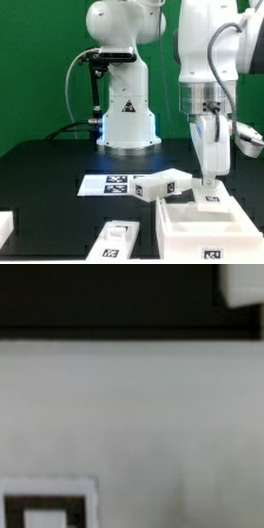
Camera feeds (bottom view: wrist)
Q: What's farther from the viewpoint: the box wall seen at (194,439) or the point at (123,340)?
A: The point at (123,340).
Q: hey which is further back, the point at (74,392) or the point at (248,335)
A: The point at (248,335).
Q: Is the point at (6,420) at a shallower depth than the point at (71,283)? Write 1 for yes and 0 for no.
A: 1
Q: What depth would a depth sensor at the camera report for the point at (175,326)?
A: 139 millimetres.
Q: Not the pixel distance, the real one: how far is the box wall seen at (194,439) from the point at (74,392)?
A: 26 millimetres.
Q: how far away is the point at (55,526) from the camera in this shot
A: 86 millimetres.
